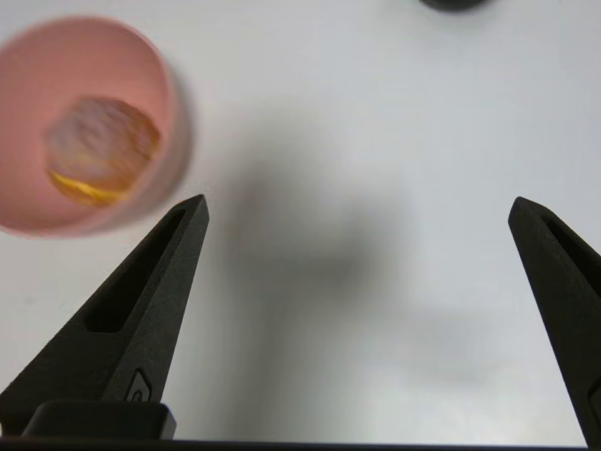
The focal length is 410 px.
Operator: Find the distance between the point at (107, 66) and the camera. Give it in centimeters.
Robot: 30.7 centimetres
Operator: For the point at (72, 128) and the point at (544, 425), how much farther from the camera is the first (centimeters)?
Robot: 3.9 centimetres
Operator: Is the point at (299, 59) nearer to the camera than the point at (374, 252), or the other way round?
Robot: the point at (374, 252)
